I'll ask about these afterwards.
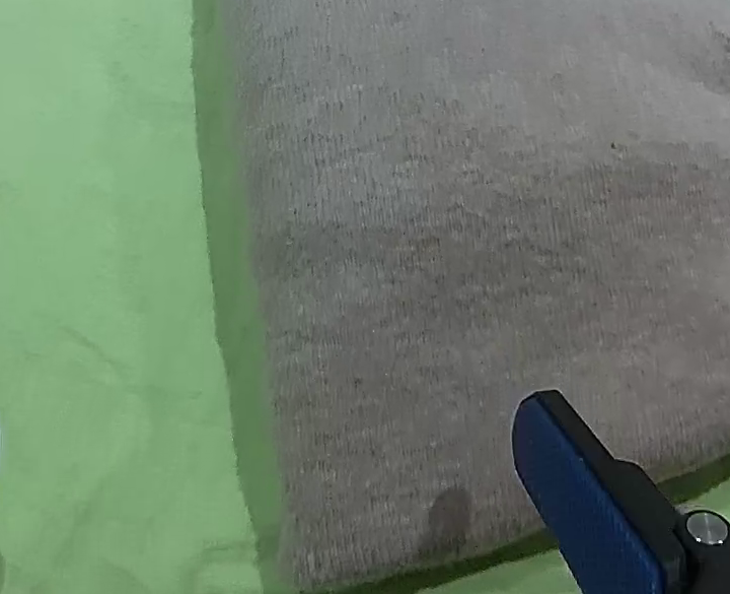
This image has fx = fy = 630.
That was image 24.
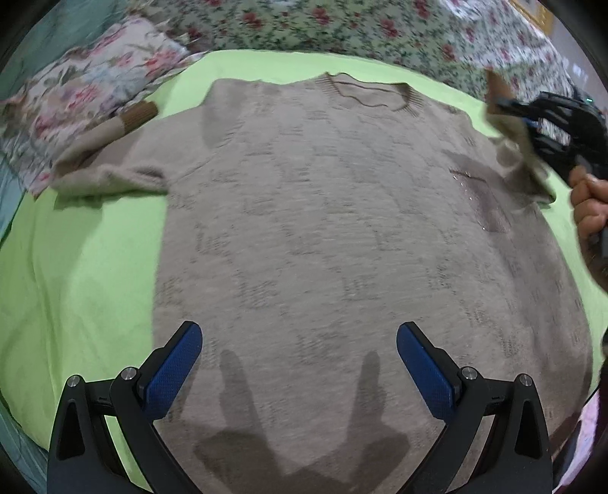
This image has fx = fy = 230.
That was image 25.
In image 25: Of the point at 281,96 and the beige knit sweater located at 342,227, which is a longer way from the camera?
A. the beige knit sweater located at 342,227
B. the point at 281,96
B.
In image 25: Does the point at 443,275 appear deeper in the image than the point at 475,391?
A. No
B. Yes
B.
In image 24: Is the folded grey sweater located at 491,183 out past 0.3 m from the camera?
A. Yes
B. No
B.
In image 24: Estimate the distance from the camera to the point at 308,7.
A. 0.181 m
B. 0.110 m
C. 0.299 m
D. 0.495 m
A.
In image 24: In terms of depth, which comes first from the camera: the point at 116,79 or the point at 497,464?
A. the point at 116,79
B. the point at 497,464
B.
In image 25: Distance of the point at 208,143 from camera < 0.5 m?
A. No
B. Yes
B.
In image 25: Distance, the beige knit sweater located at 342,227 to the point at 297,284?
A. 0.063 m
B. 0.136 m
A.
